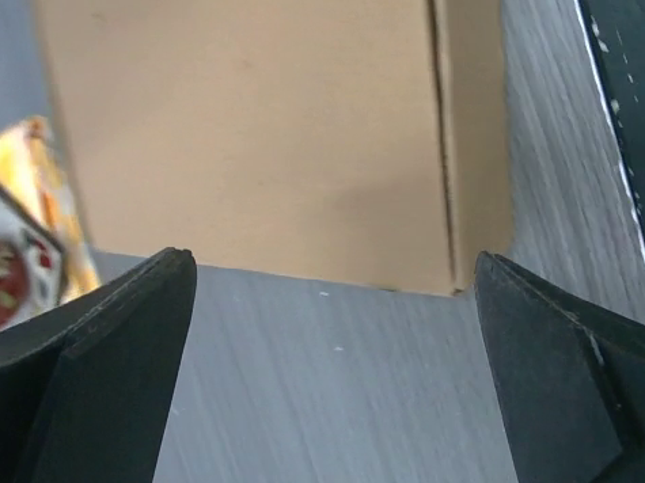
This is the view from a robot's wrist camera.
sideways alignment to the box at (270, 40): 2.6 centimetres to the left
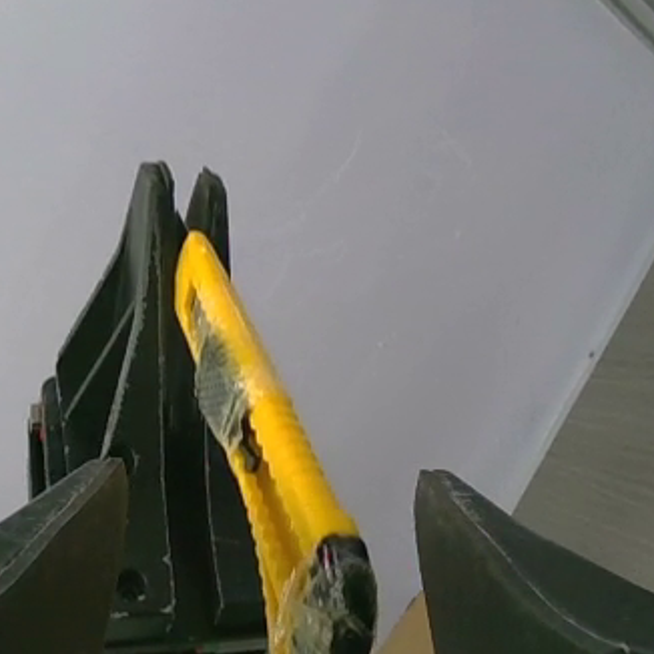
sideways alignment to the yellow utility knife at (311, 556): 0.8 centimetres to the right
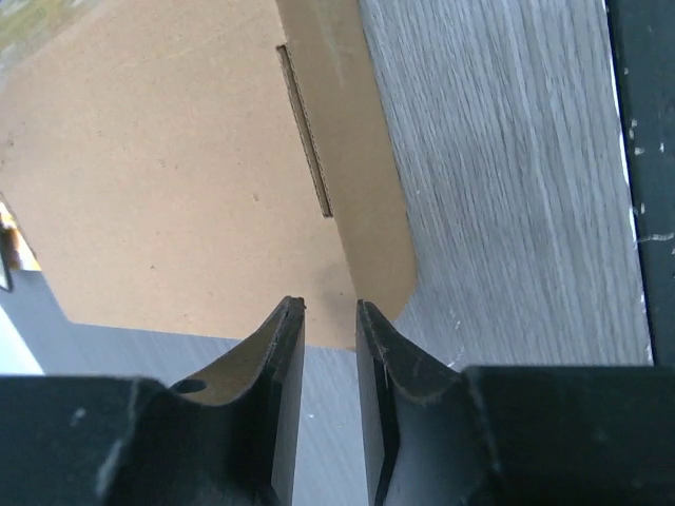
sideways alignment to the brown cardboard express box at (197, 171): 5.6 centimetres to the left
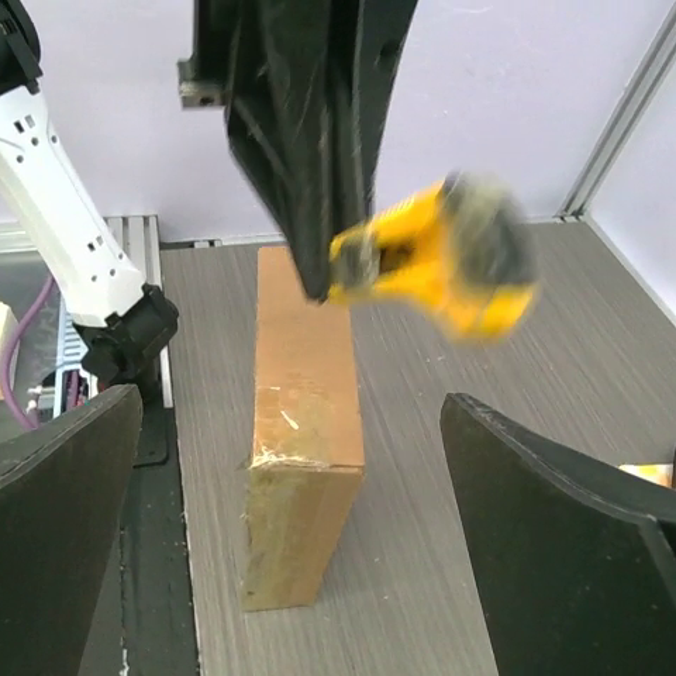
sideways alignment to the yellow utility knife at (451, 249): 3.3 centimetres to the right
